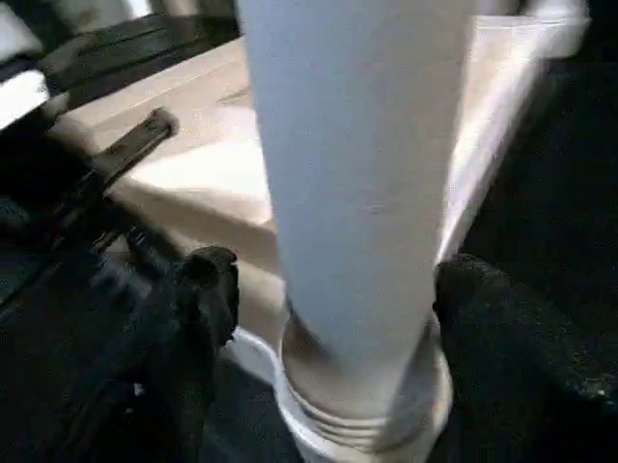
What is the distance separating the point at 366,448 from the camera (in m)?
0.10

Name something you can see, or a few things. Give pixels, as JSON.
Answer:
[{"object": "leg", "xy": [358, 174]}]
